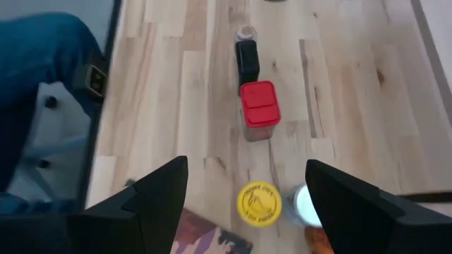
Does the end effector need a leftward or rightward shift to align with the red-topped tin at column 261, row 113?

right

Along the approach direction, how far must the gripper still advance to reach the red-topped tin at column 261, row 113?

19.9 cm

